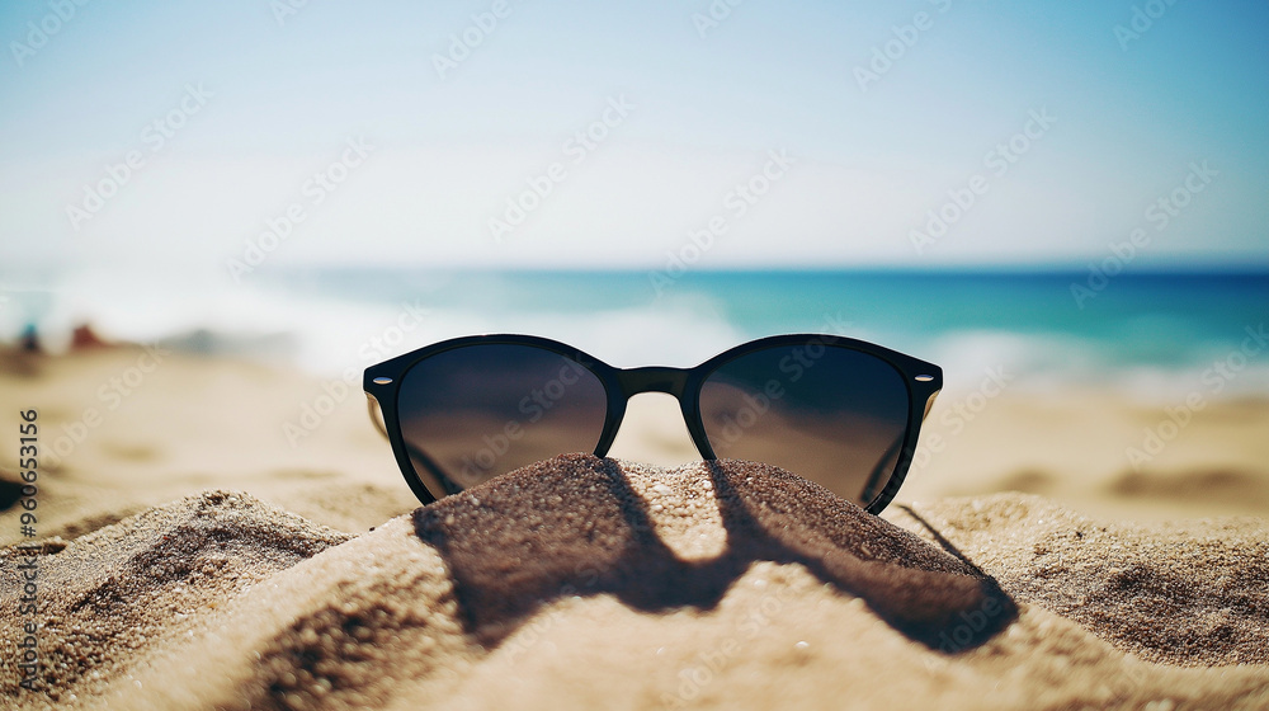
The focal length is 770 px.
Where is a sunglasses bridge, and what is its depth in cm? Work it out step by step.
Pixel: (652, 380)
Edges: (617, 380), (687, 380)
Size in pixels = 687 - 617 = 70 px
Physical size ≈ 1.8 cm
Depth = focal length × physical size / size in pixels = 770 × 1.8 / 70 = 19.8 cm
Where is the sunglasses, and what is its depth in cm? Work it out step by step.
Pixel: (718, 405)
Edges: (373, 405), (927, 410)
Size in pixels = √((927 - 373)² + (410 - 405)²) = 554 px
Physical size ≈ 14.0 cm
Depth = focal length × physical size / size in pixels = 770 × 14.0 / 554 = 19.5 cm
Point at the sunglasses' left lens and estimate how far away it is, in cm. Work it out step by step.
Pixel: (496, 410)
Edges: (400, 420), (605, 398)
Size in pixels = √((605 - 400)² + (420 - 398)²) = 206 px
Physical size ≈ 5.1 cm
Depth = focal length × physical size / size in pixels = 770 × 5.1 / 206 = 19.1 cm
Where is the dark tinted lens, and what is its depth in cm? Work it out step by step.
Pixel: (810, 414)
Edges: (701, 391), (904, 434)
Size in pixels = √((904 - 701)² + (434 - 391)²) = 208 px
Physical size ≈ 5.3 cm
Depth = focal length × physical size / size in pixels = 770 × 5.3 / 208 = 19.6 cm
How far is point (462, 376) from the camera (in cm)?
19.0
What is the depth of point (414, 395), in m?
0.190
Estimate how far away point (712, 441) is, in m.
0.194
